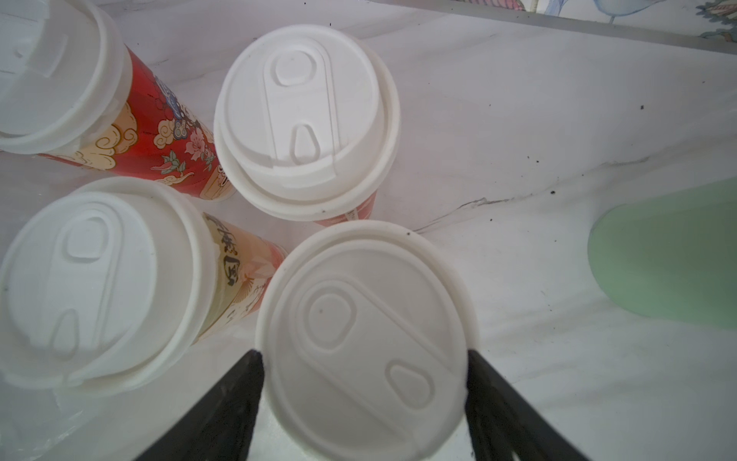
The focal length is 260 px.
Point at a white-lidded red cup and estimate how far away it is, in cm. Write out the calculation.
Location: (308, 109)
Endpoints: (216, 108), (397, 138)
Span in the image = sqrt((397 - 216)**2 + (138 - 108)**2) = 183 px
Actual span ~ 8.0 cm
Depth = focal length * actual span / span in the image = 260 * 8.0 / 183 = 11.4 cm
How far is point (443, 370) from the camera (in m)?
0.084
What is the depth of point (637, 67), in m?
0.289
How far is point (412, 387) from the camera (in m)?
0.084
